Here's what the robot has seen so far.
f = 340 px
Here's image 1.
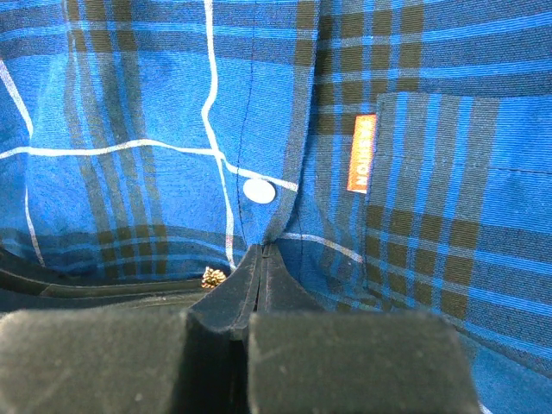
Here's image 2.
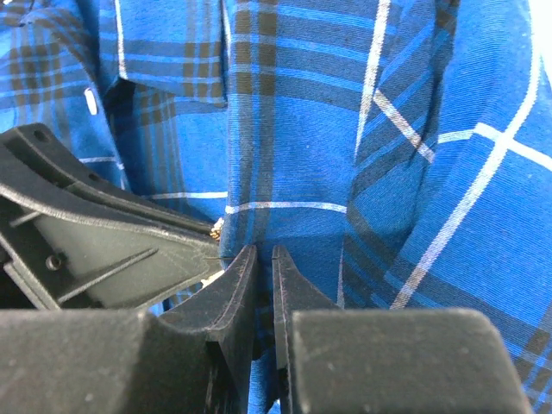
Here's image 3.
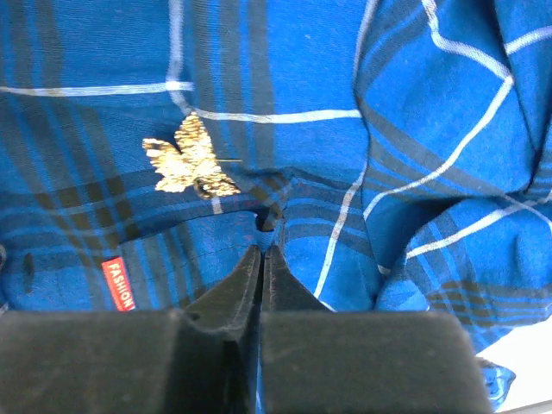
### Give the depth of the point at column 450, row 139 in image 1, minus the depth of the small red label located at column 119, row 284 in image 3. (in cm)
-4.7

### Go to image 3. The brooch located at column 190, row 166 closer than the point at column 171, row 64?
no

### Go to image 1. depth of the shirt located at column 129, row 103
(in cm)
14.3

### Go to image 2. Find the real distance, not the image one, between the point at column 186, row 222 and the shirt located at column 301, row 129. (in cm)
7.6

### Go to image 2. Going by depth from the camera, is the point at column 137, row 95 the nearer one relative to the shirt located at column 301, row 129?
no

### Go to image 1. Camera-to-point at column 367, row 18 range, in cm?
10.5

